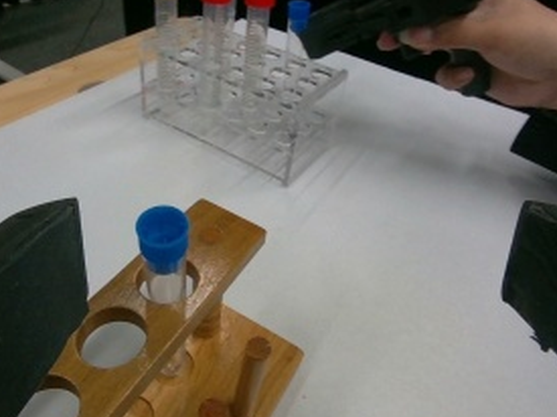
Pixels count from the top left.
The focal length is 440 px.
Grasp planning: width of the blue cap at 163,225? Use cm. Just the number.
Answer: 1.5
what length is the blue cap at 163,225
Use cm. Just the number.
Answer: 2.1
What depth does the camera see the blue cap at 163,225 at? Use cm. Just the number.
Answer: 14.0
